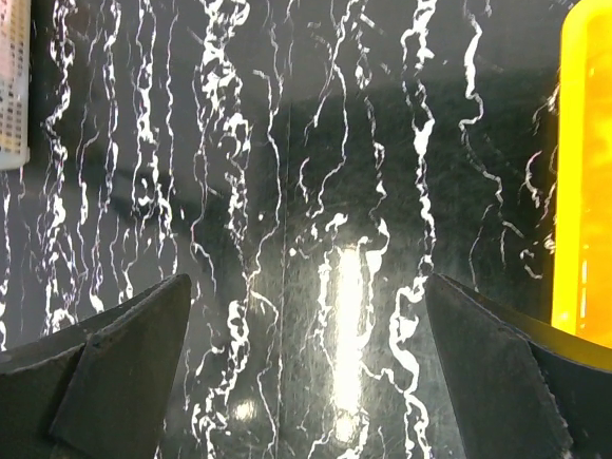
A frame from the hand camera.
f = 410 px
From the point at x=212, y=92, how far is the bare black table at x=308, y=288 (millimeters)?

Roughly 230 millimeters.

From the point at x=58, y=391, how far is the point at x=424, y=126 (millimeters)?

Roughly 319 millimeters.

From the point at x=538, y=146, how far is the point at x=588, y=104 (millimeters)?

Roughly 40 millimeters.

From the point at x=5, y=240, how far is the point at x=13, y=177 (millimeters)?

Roughly 94 millimeters.

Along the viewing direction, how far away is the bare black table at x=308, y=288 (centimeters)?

Roughly 38.5 centimeters.

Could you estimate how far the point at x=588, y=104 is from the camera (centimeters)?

Roughly 28.1 centimeters.

